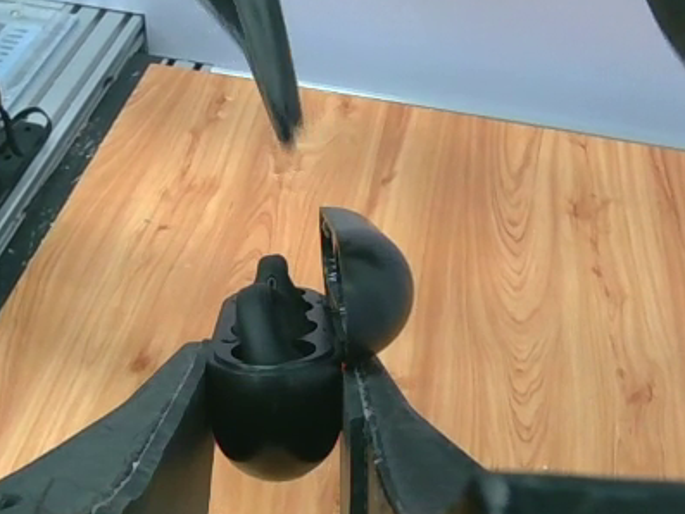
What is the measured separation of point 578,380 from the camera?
536 millimetres

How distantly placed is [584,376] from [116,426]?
0.490 metres

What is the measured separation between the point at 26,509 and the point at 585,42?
2.499ft

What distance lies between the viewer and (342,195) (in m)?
0.644

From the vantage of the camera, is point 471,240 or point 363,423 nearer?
point 363,423

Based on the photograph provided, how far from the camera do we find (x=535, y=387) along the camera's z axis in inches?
20.81

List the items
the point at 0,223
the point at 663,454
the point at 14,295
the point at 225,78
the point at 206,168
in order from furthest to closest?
the point at 225,78
the point at 206,168
the point at 0,223
the point at 14,295
the point at 663,454

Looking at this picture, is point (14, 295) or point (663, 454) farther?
point (14, 295)

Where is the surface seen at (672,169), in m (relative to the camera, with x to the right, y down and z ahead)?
(0.304, -0.080, 0.704)

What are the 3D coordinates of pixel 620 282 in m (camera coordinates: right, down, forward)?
(0.221, 0.020, 0.604)

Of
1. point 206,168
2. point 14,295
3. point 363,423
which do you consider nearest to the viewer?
point 363,423

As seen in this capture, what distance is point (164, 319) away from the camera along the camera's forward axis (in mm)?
538

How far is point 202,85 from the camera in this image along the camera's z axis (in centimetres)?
73.1

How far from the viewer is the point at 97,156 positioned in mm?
650

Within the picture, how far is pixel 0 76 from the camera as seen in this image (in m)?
0.711

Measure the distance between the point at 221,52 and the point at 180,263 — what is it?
0.335m

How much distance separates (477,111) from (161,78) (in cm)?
33.7

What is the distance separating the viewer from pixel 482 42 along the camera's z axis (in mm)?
760

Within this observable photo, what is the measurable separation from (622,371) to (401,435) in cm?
49.4

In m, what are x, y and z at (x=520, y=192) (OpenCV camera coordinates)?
(0.156, -0.057, 0.665)

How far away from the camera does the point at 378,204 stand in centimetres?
64.1

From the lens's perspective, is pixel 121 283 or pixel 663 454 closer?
pixel 663 454

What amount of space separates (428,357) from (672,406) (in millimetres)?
172
